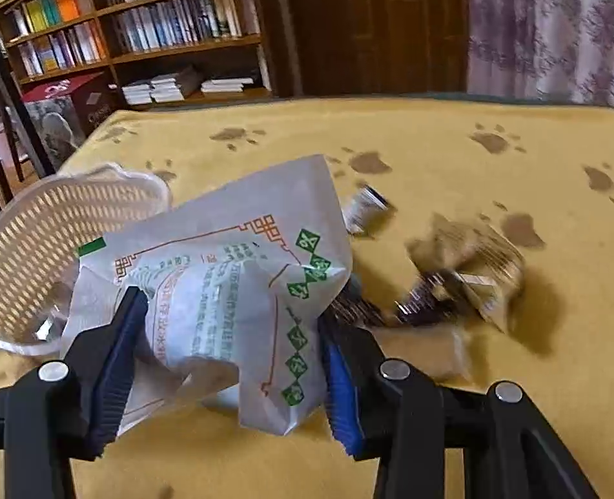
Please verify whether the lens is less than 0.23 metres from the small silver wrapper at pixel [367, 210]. no
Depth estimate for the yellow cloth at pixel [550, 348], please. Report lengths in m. about 0.226 metres
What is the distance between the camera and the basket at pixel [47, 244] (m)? about 0.297 metres
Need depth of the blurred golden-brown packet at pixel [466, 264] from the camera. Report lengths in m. about 0.234 metres
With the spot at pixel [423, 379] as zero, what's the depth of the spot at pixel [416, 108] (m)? about 0.381 metres
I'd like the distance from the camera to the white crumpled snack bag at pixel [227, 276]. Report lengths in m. about 0.100 metres
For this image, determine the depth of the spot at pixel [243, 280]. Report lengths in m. about 0.099 metres
